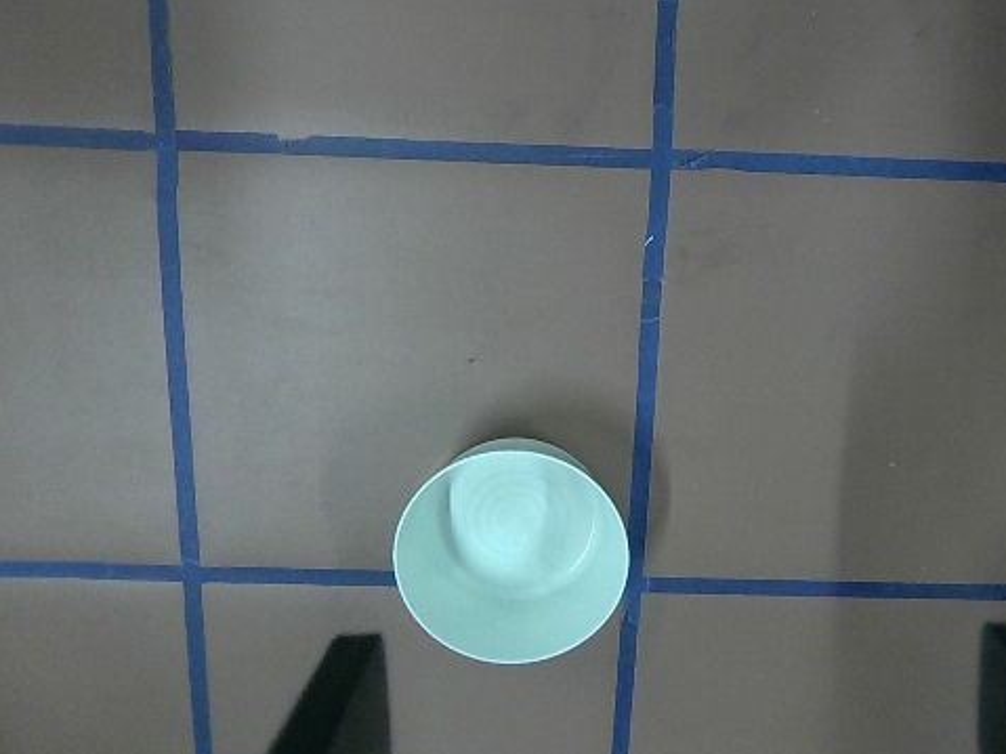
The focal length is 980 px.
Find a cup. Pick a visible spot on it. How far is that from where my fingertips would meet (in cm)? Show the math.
Where the fingertips would meet: pixel (677, 653), depth: about 16.0 cm
Cup: pixel (509, 540), depth: about 53.5 cm
Forward = object depth - fingertip depth = 53.5 - 16.0 = 37.5 cm
Right of the fingertips: about -6.3 cm
Down from the fingertips: about 7.3 cm
Total distance = sqrt(forward^2 + right^2 + down^2) = sqrt(37.5^2 + (-6.3)^2 + 7.3^2) = 38.7 cm
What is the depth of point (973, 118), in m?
0.485
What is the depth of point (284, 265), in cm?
49.4
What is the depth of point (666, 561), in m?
0.543
